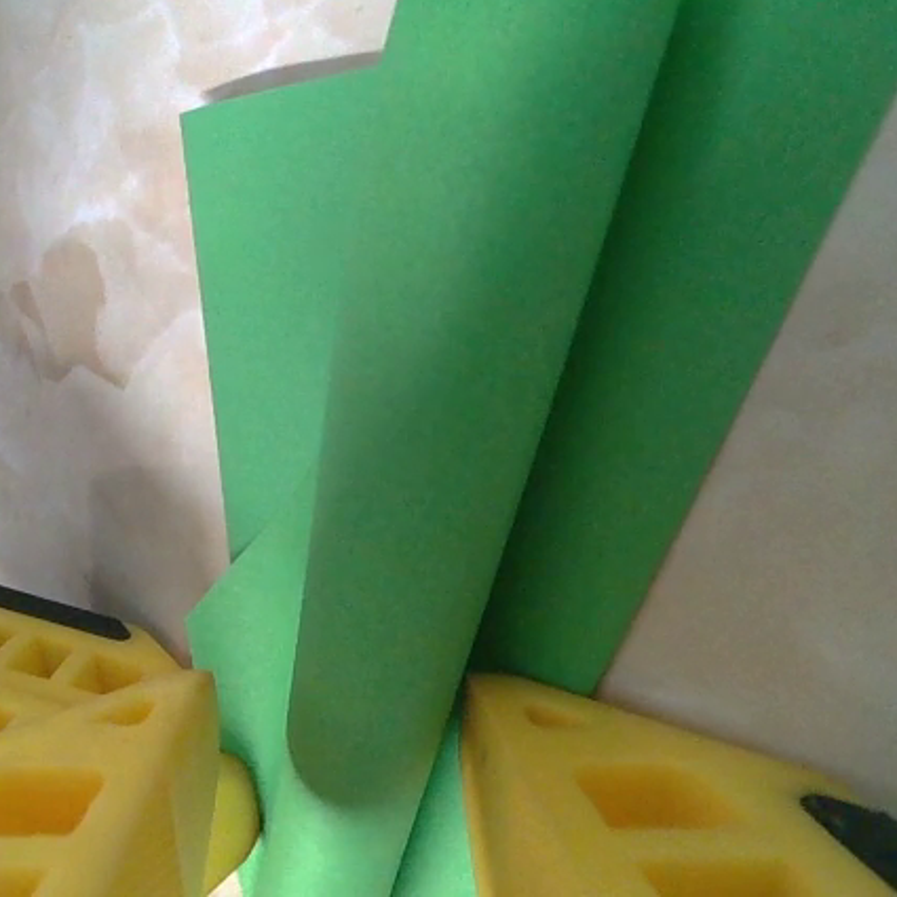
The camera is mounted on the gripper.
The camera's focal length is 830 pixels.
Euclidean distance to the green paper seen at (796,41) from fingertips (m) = 0.077
